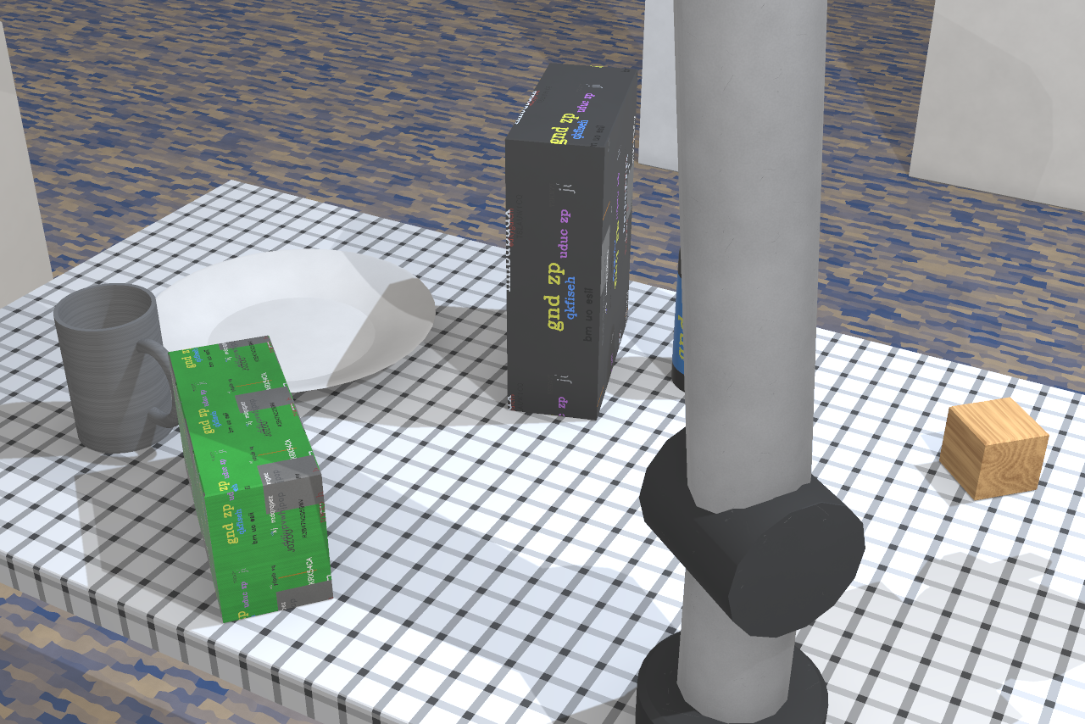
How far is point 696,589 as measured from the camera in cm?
68.9

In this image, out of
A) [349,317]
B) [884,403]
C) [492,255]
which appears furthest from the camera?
[492,255]

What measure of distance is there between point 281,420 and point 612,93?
1.097 ft

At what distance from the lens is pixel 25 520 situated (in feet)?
2.994

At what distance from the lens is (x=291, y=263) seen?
1.183 m

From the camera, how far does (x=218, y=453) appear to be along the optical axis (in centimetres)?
81.6

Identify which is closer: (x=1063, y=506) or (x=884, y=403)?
(x=1063, y=506)

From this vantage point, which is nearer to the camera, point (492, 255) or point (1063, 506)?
point (1063, 506)

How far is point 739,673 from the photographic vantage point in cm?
69.9

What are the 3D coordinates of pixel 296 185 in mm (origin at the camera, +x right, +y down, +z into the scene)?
(-532, -382, 3031)

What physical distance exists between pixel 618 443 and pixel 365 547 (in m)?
0.202

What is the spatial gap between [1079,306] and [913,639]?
6.387ft

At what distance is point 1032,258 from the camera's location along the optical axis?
9.023ft

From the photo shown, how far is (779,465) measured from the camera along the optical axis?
631 mm

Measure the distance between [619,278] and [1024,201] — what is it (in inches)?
85.44

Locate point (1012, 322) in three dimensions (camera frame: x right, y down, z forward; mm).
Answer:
(849, -71, 2536)

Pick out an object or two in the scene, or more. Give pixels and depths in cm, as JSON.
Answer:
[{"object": "box", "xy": [569, 237], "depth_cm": 94.3}, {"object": "mug", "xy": [116, 367], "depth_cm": 94.3}]

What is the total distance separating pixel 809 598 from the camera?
0.667 meters
